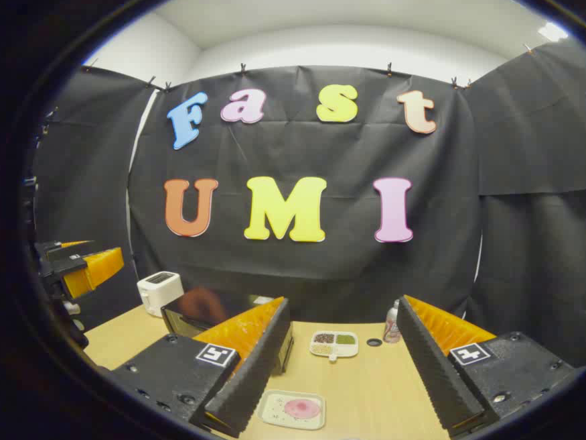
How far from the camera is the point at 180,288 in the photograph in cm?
84.3

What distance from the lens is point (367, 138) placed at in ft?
2.949

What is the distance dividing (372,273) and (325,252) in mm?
224

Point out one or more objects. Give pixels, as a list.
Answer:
- food (301, 408)

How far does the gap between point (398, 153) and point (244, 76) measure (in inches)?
41.65

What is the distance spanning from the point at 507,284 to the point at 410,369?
1.788 feet

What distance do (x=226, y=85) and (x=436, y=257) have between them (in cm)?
155.9

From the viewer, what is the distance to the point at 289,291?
900mm

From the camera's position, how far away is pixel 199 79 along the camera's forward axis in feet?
3.334

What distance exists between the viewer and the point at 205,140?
3.170 ft

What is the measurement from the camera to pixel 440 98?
807 millimetres

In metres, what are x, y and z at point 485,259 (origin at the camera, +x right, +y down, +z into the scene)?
(0.838, 0.209, 0.648)

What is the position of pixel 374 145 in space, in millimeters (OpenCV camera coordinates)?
(360, -392, 886)

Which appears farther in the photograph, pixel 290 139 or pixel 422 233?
pixel 290 139

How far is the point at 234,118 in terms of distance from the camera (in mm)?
991

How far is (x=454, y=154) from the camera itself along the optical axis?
0.774 meters
